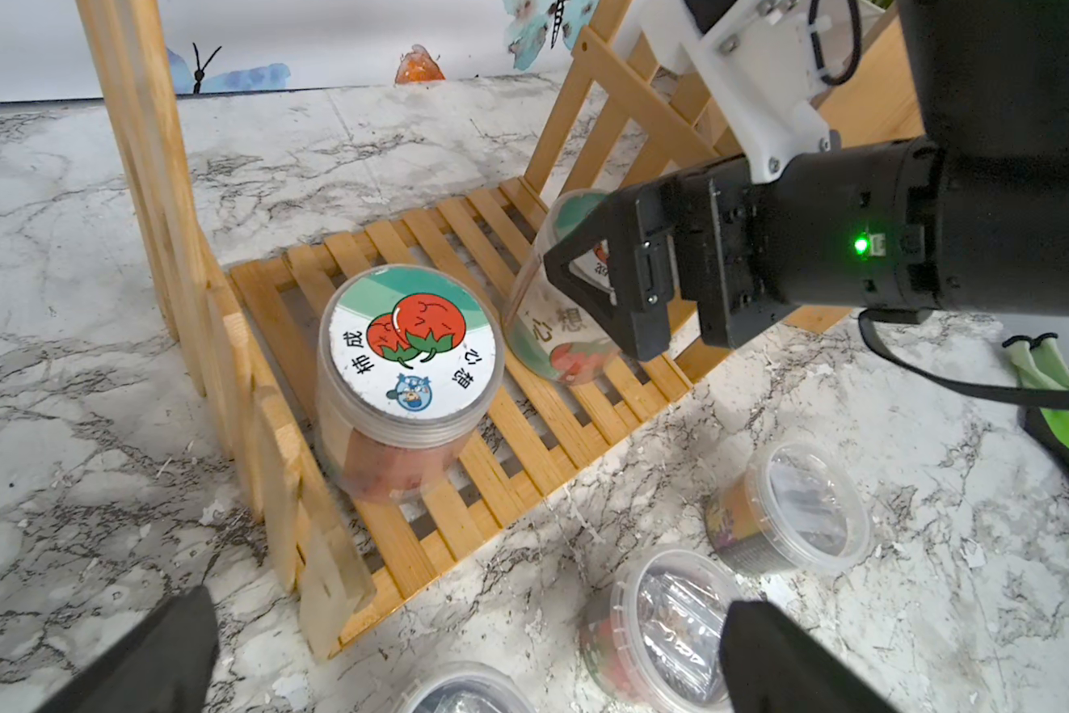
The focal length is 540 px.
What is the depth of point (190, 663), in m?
0.092
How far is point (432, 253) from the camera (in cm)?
39.5
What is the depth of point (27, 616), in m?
0.238
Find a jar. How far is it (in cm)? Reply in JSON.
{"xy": [412, 364], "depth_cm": 23.2}
